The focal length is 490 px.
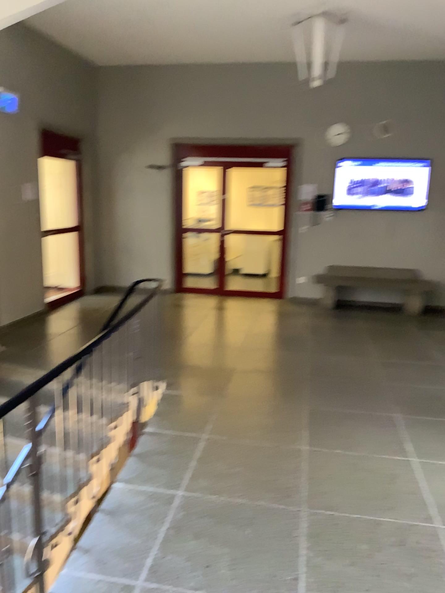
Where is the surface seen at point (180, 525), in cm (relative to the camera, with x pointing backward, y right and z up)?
(-245, -20, -117)

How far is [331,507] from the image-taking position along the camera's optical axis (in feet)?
8.59

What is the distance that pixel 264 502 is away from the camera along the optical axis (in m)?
2.64

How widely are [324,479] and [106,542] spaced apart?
4.16 ft

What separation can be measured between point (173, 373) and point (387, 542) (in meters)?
2.48

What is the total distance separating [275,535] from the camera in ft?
7.86

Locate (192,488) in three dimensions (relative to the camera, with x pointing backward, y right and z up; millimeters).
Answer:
(-2752, -163, -1109)

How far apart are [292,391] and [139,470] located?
165 cm

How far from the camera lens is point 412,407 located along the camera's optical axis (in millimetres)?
3857

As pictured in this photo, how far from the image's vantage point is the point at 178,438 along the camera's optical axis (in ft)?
10.9

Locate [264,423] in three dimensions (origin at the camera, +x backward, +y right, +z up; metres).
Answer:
(-3.55, 0.31, -0.96)

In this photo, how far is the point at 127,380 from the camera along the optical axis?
14.6 ft

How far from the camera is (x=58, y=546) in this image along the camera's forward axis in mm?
2020

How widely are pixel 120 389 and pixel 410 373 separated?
266cm

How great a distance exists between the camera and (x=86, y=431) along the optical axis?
397 centimetres

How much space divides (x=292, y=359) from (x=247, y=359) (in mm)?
442

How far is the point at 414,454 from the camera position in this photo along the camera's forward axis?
10.4ft
